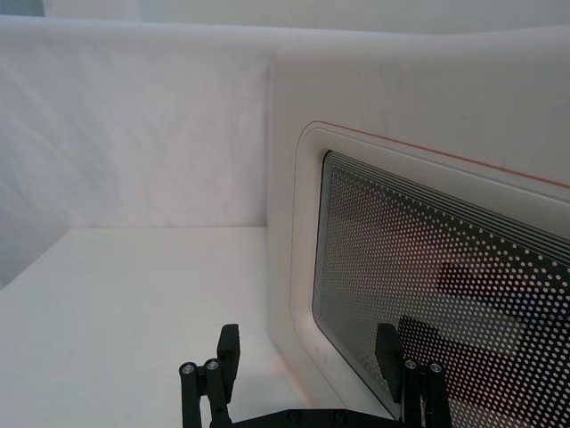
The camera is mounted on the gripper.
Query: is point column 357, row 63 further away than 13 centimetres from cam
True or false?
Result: true
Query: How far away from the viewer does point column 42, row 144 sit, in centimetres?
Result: Close to 49.6 centimetres.
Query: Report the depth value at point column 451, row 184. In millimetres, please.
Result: Depth: 139 millimetres.
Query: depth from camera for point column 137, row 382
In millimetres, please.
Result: Roughly 296 millimetres.
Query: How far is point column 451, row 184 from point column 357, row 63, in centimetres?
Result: Best guess: 7.6 centimetres.
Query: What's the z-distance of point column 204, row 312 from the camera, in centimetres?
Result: Somewhere near 38.4 centimetres.
